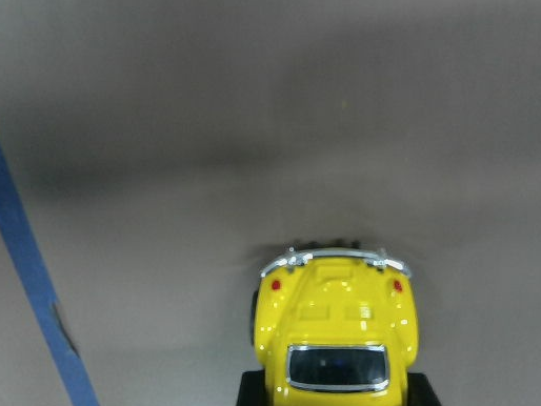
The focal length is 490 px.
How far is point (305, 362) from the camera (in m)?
0.12
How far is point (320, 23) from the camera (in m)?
0.12
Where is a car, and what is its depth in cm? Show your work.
Position in the image: (335, 320)
Edge pixels: (260, 362), (413, 362)
Span in the image = 413 - 260 = 153 px
Physical span: about 4.1 cm
Depth = focal length * physical span / span in the image = 490 * 4.1 / 153 = 13.1 cm
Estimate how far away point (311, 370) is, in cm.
12.1
